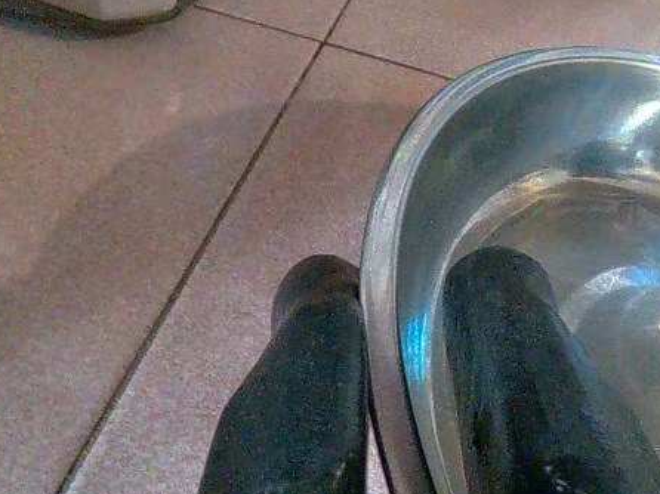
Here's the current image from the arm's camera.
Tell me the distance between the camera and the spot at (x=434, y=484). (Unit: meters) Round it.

0.07 meters

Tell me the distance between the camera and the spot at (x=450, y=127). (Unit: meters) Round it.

0.12 meters

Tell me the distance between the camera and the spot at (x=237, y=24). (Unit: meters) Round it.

0.22 meters

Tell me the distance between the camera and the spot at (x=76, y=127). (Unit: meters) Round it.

0.18 meters

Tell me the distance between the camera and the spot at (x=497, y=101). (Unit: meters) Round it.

0.13 meters

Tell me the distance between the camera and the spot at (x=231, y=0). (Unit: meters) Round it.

0.23 meters

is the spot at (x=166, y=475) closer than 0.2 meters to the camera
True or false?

true

